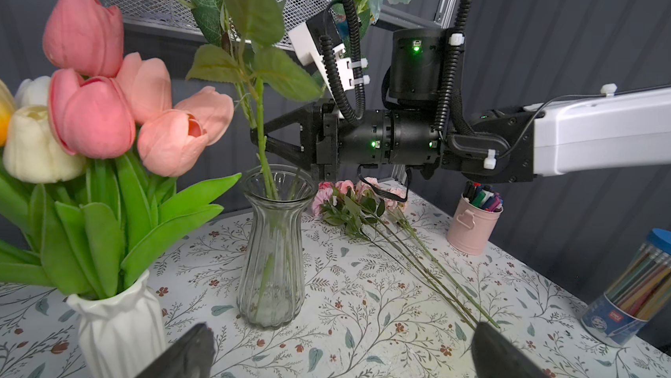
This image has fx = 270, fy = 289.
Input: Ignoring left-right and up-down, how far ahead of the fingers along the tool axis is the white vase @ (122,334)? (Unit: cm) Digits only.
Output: 7.9
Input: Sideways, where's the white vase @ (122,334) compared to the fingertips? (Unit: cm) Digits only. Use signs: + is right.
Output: -17.7
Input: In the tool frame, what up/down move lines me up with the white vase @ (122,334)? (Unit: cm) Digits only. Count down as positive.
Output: 11.1
